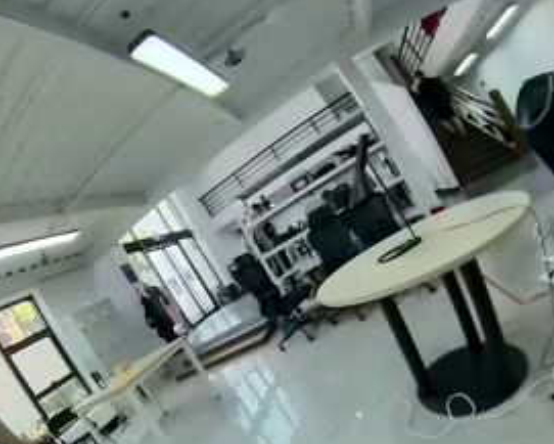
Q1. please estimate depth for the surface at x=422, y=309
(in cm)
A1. 226.7cm

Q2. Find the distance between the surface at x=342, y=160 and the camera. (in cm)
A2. 357.4cm

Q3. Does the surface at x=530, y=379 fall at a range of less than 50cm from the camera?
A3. No

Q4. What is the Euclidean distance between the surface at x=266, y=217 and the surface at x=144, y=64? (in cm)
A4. 226.1cm

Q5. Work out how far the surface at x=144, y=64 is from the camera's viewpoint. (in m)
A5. 1.994m

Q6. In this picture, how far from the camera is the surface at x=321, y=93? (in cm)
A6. 927.0cm

